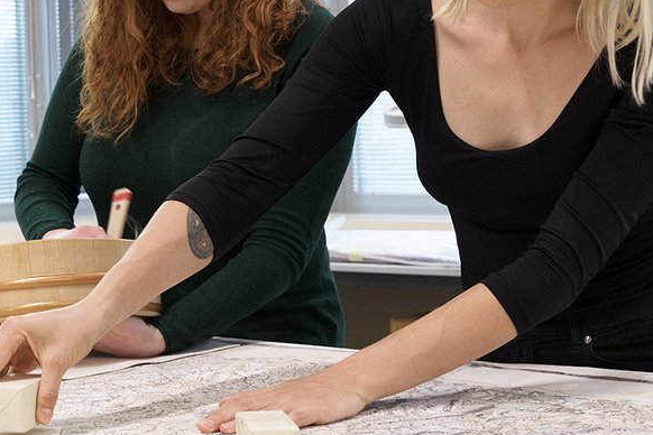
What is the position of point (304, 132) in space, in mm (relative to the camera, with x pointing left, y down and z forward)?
(24, -90, 1422)

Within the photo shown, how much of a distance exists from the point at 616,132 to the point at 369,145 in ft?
13.4

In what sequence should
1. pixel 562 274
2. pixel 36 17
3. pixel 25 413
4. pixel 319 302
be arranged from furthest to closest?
pixel 36 17 → pixel 319 302 → pixel 562 274 → pixel 25 413

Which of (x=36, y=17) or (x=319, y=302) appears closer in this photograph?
(x=319, y=302)

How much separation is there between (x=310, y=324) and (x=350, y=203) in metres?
3.78

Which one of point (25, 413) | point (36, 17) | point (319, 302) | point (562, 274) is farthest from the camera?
point (36, 17)

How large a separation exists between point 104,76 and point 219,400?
64 cm

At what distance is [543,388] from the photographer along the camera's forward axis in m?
1.31

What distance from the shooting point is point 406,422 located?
1.16 meters

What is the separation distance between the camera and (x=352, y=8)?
1.46 m

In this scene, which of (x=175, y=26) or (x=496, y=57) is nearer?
(x=496, y=57)

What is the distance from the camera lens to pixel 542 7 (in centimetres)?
145

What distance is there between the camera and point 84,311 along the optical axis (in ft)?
4.20

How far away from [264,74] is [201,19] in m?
0.14

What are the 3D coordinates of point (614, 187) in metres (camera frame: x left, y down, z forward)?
(-0.27, -0.03, 1.31)

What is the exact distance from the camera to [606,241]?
1297 millimetres

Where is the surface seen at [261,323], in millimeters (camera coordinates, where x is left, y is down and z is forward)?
(84, 137, 1728)

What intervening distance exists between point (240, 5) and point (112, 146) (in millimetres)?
261

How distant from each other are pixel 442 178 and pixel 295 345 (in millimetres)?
299

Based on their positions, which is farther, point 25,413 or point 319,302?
point 319,302

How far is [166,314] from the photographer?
5.05 ft

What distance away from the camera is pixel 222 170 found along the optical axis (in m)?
1.40

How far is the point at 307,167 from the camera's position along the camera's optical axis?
1443mm
